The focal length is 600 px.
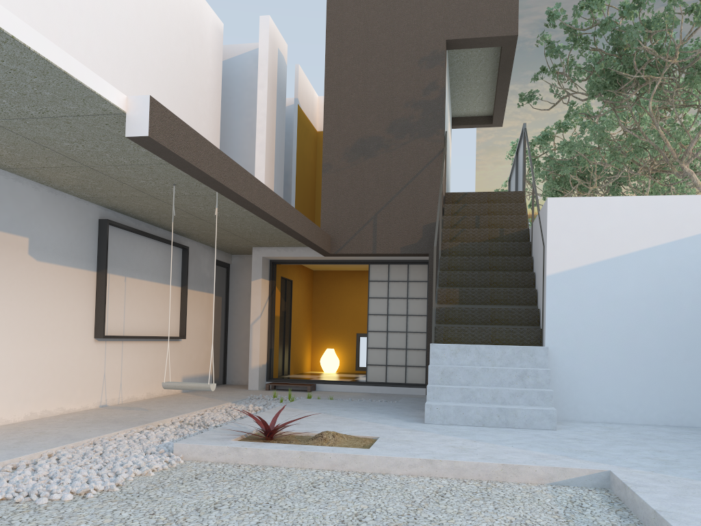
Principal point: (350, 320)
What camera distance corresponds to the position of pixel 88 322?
6369 mm

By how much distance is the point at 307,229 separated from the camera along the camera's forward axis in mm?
7484

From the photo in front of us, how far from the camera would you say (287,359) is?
35.2 ft

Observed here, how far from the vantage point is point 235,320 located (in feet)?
33.4

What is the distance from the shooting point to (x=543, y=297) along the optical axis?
6275 millimetres

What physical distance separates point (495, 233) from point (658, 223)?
223 cm

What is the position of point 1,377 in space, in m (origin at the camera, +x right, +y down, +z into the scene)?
(-2.99, 0.49, 5.19)

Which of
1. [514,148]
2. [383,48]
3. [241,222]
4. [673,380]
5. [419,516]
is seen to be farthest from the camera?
[514,148]

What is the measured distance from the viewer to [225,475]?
149 inches

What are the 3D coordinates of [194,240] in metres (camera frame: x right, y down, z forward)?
(-2.27, -1.15, 8.79)

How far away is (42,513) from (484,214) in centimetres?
683

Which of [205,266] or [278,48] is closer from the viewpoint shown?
[205,266]

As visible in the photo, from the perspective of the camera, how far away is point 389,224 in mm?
8596

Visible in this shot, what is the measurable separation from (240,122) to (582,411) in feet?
24.1

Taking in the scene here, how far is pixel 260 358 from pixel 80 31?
490 cm

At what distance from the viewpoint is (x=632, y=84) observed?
314 inches

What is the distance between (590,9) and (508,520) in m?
7.67

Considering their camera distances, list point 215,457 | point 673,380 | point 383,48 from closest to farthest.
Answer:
point 215,457 < point 673,380 < point 383,48

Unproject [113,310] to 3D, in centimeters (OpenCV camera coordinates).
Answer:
(-266, -11, 679)

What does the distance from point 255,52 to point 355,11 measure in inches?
88.1

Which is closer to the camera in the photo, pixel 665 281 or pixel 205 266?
pixel 665 281

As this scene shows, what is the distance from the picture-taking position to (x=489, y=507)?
3.20 m
